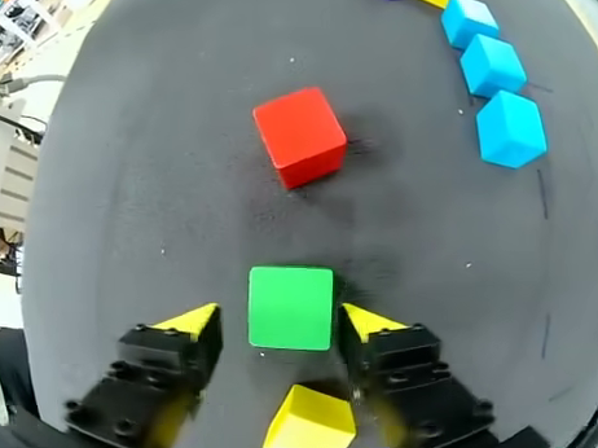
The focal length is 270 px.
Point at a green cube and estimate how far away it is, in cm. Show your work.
Pixel: (291, 308)
Edge pixels: (247, 306), (334, 310)
Size in pixels = √((334 - 247)² + (310 - 306)²) = 87 px
True size ≈ 3.0 cm
Distance = focal length × true size / size in pixels = 270 × 3.0 / 87 = 9.3 cm
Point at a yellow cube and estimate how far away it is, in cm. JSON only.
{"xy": [308, 429], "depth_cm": 7.9}
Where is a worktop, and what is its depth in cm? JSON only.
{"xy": [152, 102], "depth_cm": 15.1}
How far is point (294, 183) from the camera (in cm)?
12.4
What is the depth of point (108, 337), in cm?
12.4
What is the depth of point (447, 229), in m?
0.118
